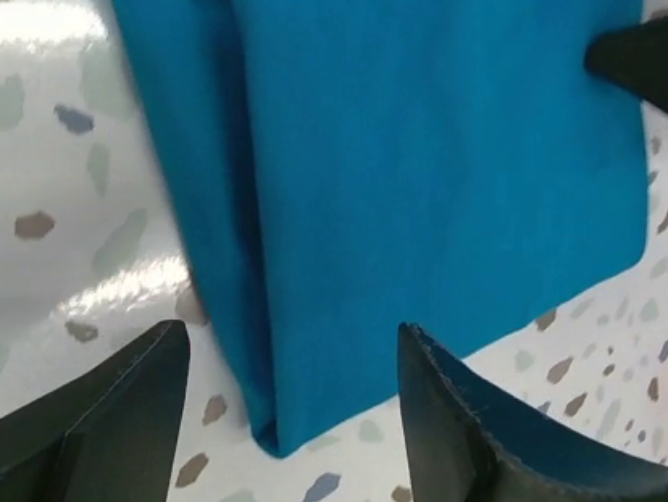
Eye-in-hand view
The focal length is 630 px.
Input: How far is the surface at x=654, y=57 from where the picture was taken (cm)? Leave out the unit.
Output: 22.8
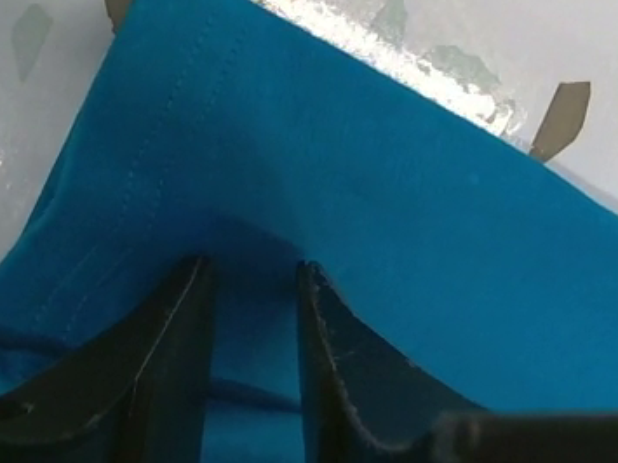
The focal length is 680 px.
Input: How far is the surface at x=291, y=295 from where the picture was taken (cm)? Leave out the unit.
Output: 15.9
